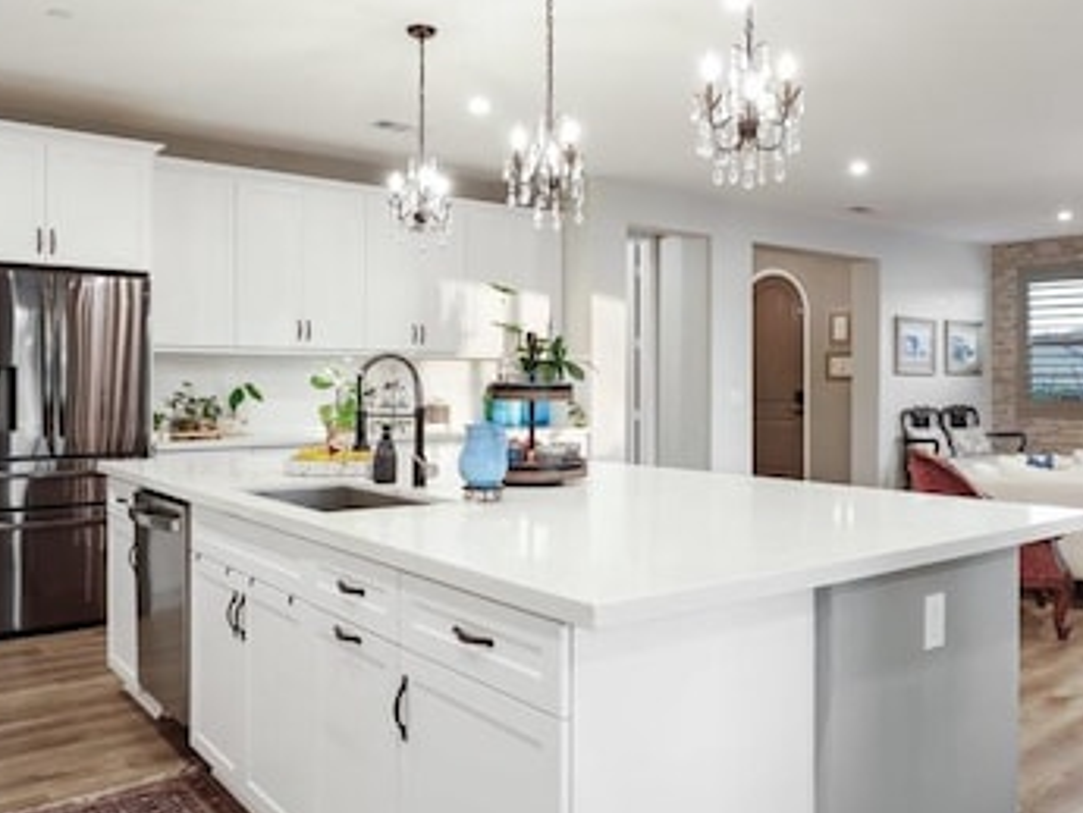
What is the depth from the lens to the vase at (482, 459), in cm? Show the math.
Edge pixels: (490, 421), (475, 498)
Physical span across the view: about 21.5 cm
Span in the image = sqrt((490 - 475)^2 + (498 - 421)^2) = 78 px
Focal length: about 1010 px
Distance from the camera = focal length * physical span / span in the image = 1010 * 21.5 / 78 = 278.4 cm
